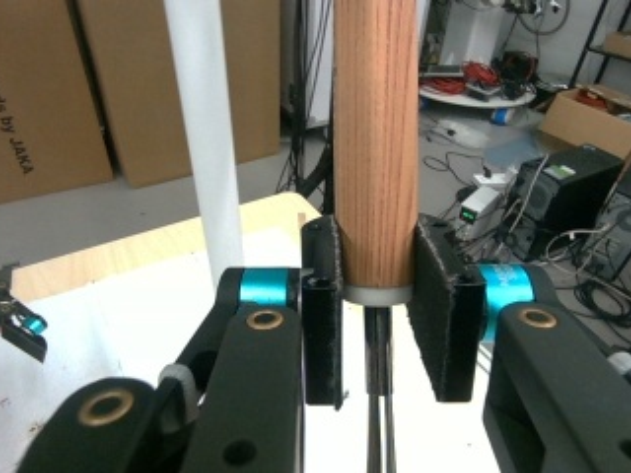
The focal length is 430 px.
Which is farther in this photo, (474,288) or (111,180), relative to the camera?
(111,180)

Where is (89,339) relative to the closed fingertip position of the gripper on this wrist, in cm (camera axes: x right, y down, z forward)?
(-26.1, 10.8, 36.6)

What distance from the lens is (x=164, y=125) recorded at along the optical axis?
1740 mm

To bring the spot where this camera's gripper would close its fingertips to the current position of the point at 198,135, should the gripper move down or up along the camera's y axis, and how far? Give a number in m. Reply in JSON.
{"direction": "up", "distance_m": 0.047}

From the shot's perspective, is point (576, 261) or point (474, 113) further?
point (474, 113)

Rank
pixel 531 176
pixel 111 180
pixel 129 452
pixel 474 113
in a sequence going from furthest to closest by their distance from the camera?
pixel 474 113
pixel 111 180
pixel 531 176
pixel 129 452

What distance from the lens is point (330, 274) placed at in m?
0.081

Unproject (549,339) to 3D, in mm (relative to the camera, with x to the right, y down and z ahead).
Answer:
(35, 15, 62)

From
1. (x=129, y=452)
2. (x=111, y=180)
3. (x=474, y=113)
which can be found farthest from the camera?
(x=474, y=113)

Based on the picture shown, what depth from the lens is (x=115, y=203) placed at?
1.733 meters

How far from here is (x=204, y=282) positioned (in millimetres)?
553

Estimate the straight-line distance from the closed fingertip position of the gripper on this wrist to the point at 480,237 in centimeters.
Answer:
163.2

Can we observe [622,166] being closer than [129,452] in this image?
No

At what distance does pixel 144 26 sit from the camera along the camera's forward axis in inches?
59.48

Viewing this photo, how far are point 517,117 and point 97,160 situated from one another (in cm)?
242.5

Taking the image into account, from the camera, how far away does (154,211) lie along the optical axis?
1708 millimetres

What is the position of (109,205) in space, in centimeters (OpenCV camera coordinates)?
(-81.6, -12.1, 172.3)

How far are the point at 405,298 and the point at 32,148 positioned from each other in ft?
6.214

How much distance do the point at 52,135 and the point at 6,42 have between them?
333 mm

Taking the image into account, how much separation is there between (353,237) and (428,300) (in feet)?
0.070

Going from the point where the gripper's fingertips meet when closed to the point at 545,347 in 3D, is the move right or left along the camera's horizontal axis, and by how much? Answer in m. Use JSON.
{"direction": "right", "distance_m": 0.021}

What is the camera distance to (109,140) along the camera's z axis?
1871 mm

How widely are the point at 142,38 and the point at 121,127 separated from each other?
33.9 centimetres

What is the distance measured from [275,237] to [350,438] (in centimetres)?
31.7

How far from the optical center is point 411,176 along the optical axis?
93mm

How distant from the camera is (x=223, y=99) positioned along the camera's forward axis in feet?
0.550

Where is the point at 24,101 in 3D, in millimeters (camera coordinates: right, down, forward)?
(-1018, -474, 1524)
